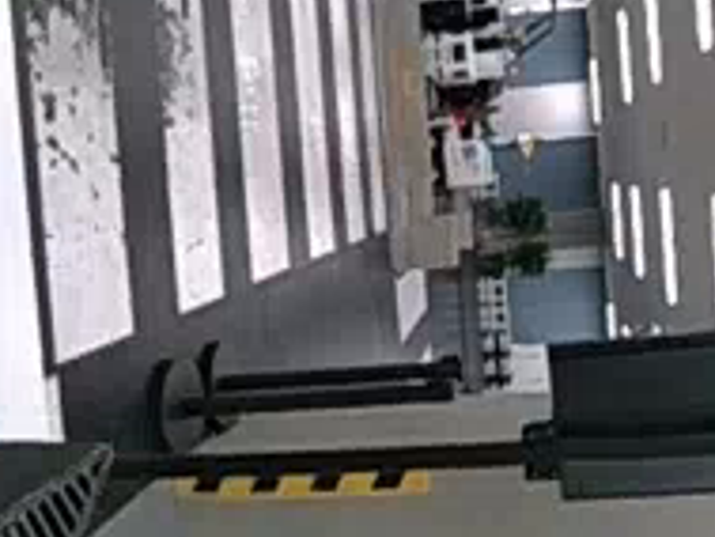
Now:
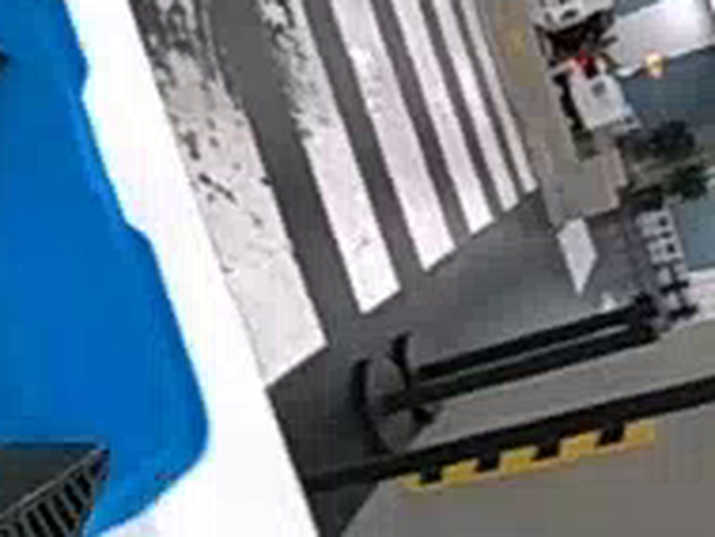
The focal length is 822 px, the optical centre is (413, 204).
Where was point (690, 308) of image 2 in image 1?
[503, 377]
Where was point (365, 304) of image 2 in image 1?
[184, 303]
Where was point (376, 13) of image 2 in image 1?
[273, 23]
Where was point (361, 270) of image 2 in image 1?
[189, 269]
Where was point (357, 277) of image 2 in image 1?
[184, 275]
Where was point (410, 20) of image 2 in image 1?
[305, 40]
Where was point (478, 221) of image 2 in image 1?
[321, 248]
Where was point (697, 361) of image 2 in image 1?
[484, 427]
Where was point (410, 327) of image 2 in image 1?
[223, 336]
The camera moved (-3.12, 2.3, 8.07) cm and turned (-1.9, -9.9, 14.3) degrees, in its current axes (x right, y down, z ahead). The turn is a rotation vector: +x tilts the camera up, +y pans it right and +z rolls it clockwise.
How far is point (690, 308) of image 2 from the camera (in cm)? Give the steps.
In image 1: (503, 377)
Lens distortion: small
With the camera's turn undone = (503, 377) rotated by (1.9, 9.9, -14.3) degrees = (687, 309)
Shift in x = 687 − 690 = -3 px, too small to triangulate
Depth by eye ≈ 1250.7 cm
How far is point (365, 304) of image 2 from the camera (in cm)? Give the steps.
In image 1: (184, 303)
Lens distortion: small
With the camera's turn undone = (184, 303) rotated by (1.9, 9.9, -14.3) degrees = (357, 308)
Shift in x = 357 − 365 = -8 px, too small to triangulate
Depth by eye ≈ 277.2 cm
